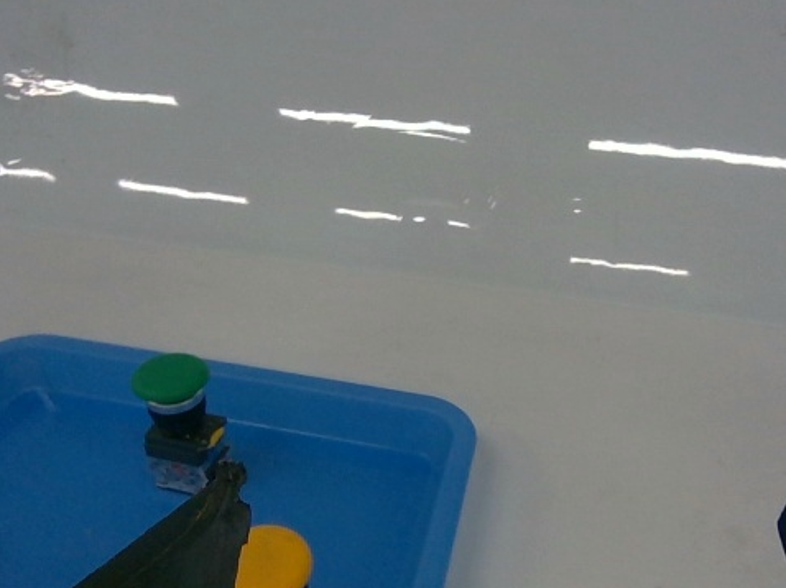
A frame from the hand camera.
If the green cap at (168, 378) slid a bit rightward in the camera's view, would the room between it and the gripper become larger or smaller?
Smaller.
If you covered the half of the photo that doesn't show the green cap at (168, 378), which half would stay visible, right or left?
Left.
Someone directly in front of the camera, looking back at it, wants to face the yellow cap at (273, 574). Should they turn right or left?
Right.
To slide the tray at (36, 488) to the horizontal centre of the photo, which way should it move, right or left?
Right.
